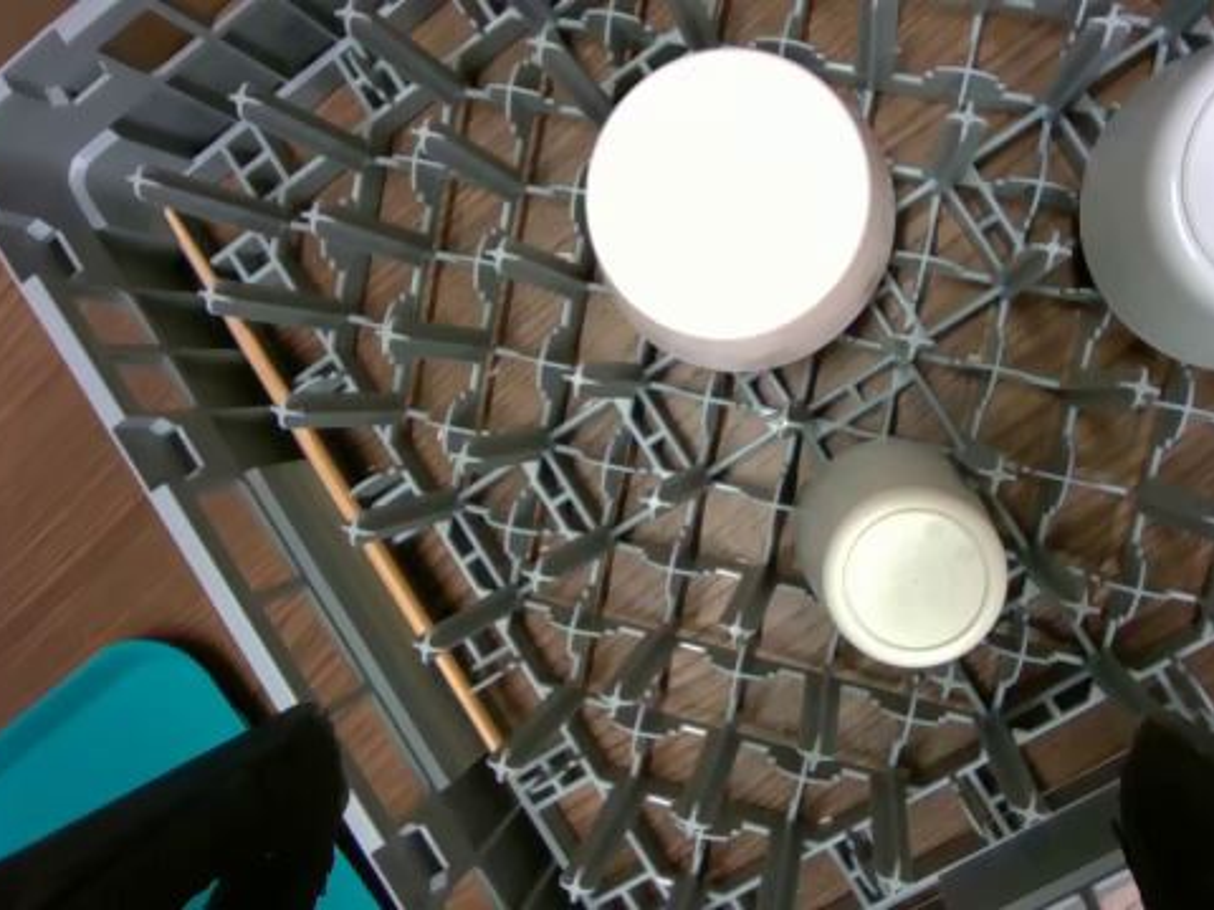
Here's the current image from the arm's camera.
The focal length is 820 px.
Q1. Given the location of the small white cup at column 901, row 570, what camera-frame translation (left/right, up/down, forward/back) would bring the round white dish at column 737, row 206 to it? [meters]
A1. Right 0.051 m, down 0.120 m and back 0.023 m

Q2. The round white dish at column 737, row 206 narrower than 0.3 m?
A2. Yes

